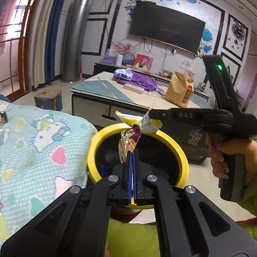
range to the Hello Kitty blanket near column 32, row 146 = 0.18 m
distance from camera to the yellow-rimmed black bin near column 178, row 150 = 0.34 m
greater camera distance (pixel column 174, row 45, pixel column 180, row 81) = pixel column 174, row 45
pixel column 163, row 68 camera distance = 1.93 m
camera range to pixel column 80, row 72 = 2.22 m
lens-to-pixel column 62, row 45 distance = 1.68 m
viewer distance to pixel column 190, row 63 = 1.75 m
